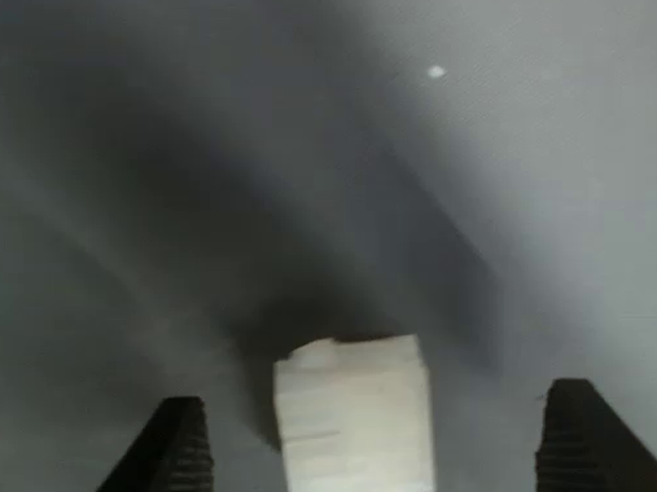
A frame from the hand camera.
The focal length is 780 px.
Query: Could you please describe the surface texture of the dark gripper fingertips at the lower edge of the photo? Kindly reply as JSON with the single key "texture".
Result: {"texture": "ridged"}
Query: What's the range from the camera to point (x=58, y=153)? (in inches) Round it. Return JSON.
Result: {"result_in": 4}
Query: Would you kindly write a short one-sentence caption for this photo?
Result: A pale, block-like object sits on a shadowed grey surface between two dark gripper fingertips.
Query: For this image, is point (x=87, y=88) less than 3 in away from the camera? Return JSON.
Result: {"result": false}
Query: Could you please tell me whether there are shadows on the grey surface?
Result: Yes, there are.
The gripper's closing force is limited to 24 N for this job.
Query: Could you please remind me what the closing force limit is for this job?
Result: 24 N
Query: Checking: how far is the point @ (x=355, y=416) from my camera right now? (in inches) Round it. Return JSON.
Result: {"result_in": 5}
